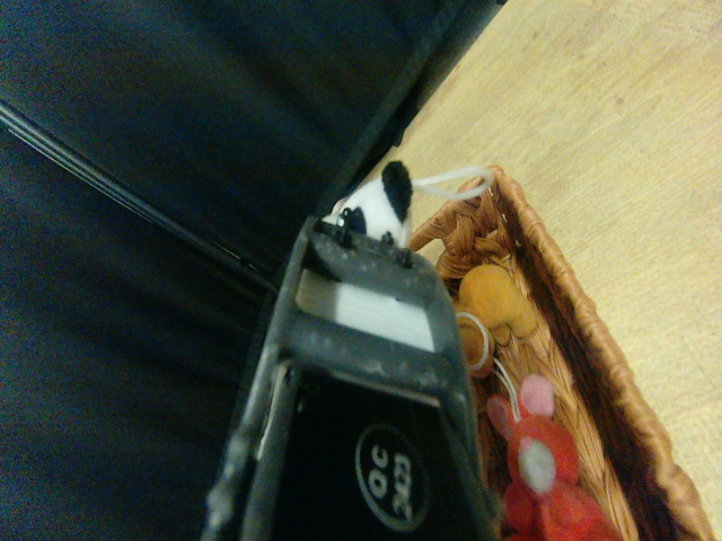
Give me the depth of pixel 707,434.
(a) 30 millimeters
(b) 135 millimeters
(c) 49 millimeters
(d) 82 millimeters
b
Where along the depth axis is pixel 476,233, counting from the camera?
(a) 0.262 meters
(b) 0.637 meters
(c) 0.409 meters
a
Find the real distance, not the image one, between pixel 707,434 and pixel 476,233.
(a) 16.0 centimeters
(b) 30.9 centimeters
a
